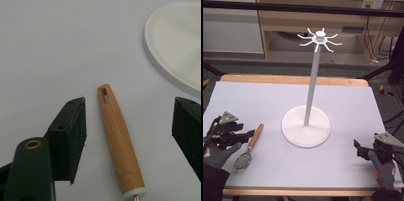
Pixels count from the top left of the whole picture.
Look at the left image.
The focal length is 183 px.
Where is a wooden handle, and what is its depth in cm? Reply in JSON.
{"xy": [120, 140], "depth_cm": 17.0}
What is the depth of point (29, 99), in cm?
21.1
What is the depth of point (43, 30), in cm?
27.5
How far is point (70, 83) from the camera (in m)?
0.23
